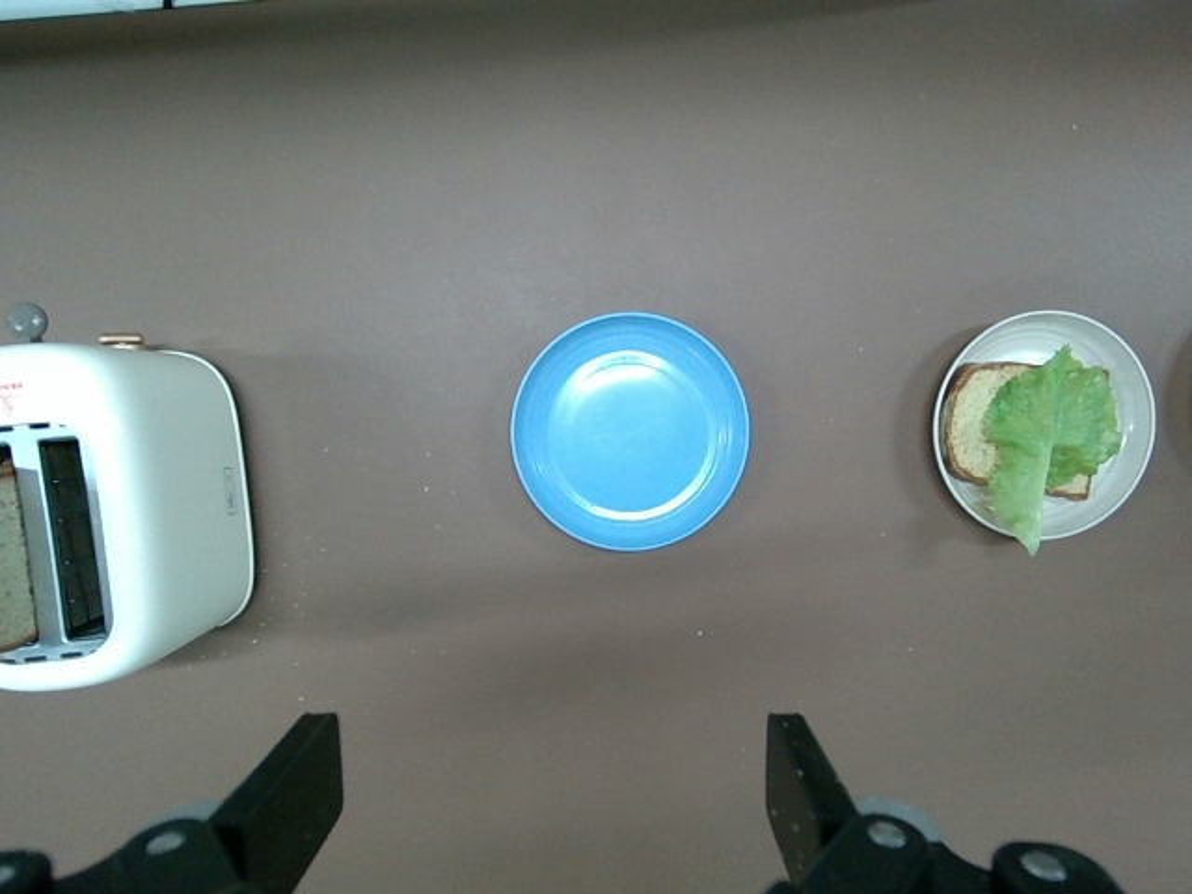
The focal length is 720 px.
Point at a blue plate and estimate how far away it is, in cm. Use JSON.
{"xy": [630, 414], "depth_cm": 61.5}
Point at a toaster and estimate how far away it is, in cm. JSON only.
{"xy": [125, 526], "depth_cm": 45.2}
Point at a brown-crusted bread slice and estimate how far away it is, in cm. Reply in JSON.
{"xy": [971, 457], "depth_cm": 61.8}
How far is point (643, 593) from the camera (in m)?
0.636
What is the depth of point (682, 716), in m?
0.645
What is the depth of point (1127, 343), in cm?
64.1
